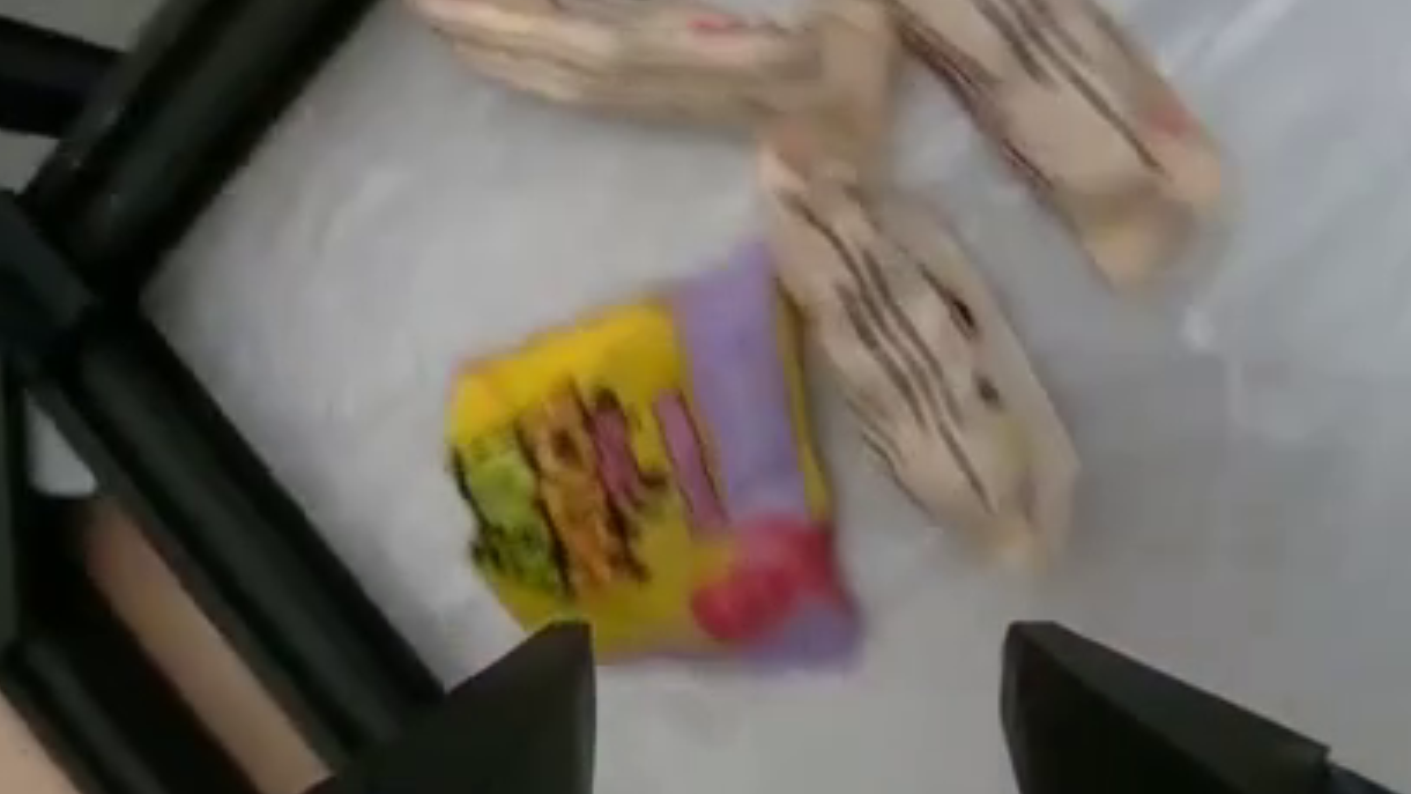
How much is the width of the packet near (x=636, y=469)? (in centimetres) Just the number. 5.4
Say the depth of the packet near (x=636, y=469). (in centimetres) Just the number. 17.8
